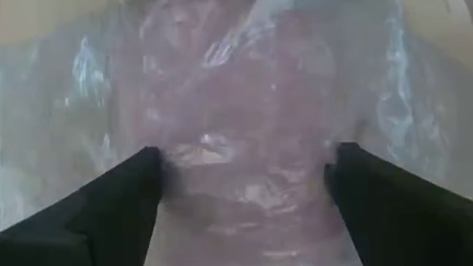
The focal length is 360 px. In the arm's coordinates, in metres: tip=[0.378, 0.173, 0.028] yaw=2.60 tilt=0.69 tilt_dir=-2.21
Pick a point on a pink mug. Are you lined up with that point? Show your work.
Pink mug: pixel (237, 101)
Where the gripper would land if lowered vertically: (244, 157)
Error right in the image ≈ -0.004 m
Error up in the image ≈ 0.014 m
Image right, in the arm's axes = (cos(yaw), sin(yaw)) = (cos(2.60), sin(2.60)) = (-0.857, 0.516)
Image up, in the arm's axes = (-sin(yaw), cos(yaw)) = (-0.516, -0.857)
Move = error right · image right + error up · image up = -0.004 · (-0.857, 0.516) + 0.014 · (-0.516, -0.857) = (-0.004, -0.014) m
Goal = tip + move = (0.378, 0.173) + (-0.004, -0.014) = (0.374, 0.159) m
Length of the move = √((-0.004)² + (-0.014)²) = 0.015 m
Lined up (within 0.02 m)? 0.015 < 0.02, so yes
